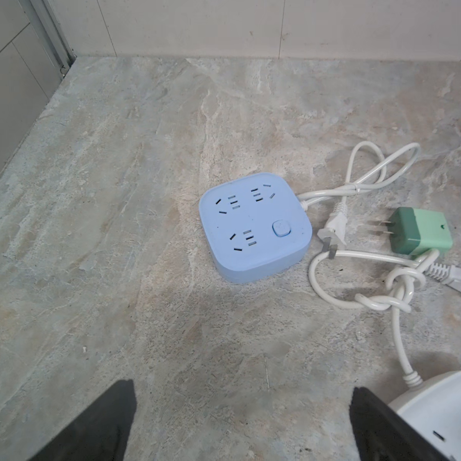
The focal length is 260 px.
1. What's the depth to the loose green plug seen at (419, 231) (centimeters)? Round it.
Roughly 24 cm from the viewpoint.
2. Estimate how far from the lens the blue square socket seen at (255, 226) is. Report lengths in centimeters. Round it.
Its depth is about 24 cm.
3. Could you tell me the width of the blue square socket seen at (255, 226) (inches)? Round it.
4 in
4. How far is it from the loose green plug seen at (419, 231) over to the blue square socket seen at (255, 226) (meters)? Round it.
Approximately 0.16 m.
